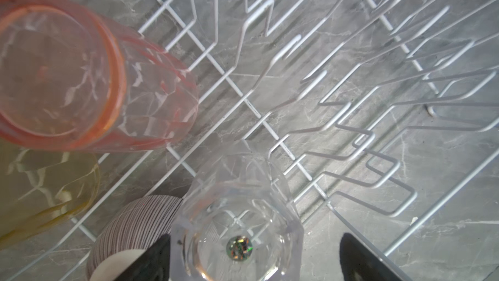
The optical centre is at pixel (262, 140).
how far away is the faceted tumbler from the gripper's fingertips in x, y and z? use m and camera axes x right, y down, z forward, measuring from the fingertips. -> -0.009, -0.007, -0.002
